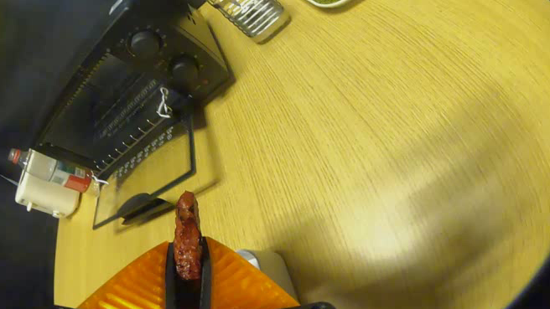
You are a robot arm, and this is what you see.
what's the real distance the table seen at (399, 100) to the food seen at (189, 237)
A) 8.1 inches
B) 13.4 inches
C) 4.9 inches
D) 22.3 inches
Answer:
A
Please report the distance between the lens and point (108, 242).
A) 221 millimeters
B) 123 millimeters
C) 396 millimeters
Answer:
C
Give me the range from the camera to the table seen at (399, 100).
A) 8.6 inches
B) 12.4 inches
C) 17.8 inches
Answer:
A
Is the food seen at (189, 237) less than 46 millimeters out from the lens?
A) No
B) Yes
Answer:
A
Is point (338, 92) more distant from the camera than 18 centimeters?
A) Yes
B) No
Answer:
A
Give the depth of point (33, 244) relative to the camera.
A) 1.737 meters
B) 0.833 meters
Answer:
B
